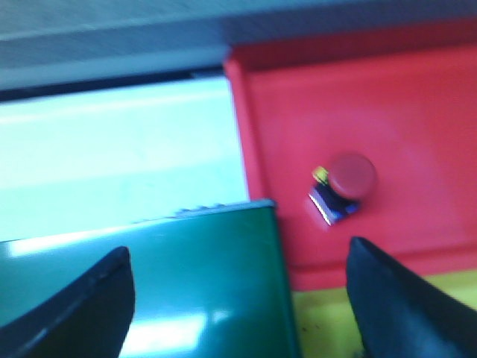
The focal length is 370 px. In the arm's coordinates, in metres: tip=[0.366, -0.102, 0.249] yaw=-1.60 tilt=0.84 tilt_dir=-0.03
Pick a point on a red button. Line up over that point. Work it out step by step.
Red button: pixel (352, 173)
Spot straight below the gripper: (247, 322)
Offset right in the picture: about 0.086 m
Offset up in the picture: about 0.106 m
Picture right, in the arm's axes = (cos(yaw), sin(yaw)) = (cos(-1.60), sin(-1.60)) = (-0.029, -1.000)
Picture up, in the arm's axes = (-sin(yaw), cos(yaw)) = (1.000, -0.029)
Move = offset right * picture right + offset up * picture up = 0.086 * (-0.029, -1.000) + 0.106 * (1.000, -0.029) = (0.104, -0.089) m
Goal = tip + move = (0.366, -0.102) + (0.104, -0.089) = (0.470, -0.191) m
Distance to move = sqrt(0.104^2 + (-0.089)^2) = 0.137 m
Lined up before moving (within 0.02 m)? 0.137 >= 0.02, so no
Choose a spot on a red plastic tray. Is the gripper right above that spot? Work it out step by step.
Red plastic tray: pixel (318, 98)
Spot straight below the gripper: (247, 322)
Offset right in the picture: about 0.086 m
Offset up in the picture: about 0.233 m
Picture right, in the arm's axes = (cos(yaw), sin(yaw)) = (cos(-1.60), sin(-1.60)) = (-0.029, -1.000)
Picture up, in the arm's axes = (-sin(yaw), cos(yaw)) = (1.000, -0.029)
Move = offset right * picture right + offset up * picture up = 0.086 * (-0.029, -1.000) + 0.233 * (1.000, -0.029) = (0.231, -0.093) m
Goal = tip + move = (0.366, -0.102) + (0.231, -0.093) = (0.597, -0.195) m
Distance to move = sqrt(0.231^2 + (-0.093)^2) = 0.249 m
Lined up (within 0.02 m)? 0.249 >= 0.02, so no
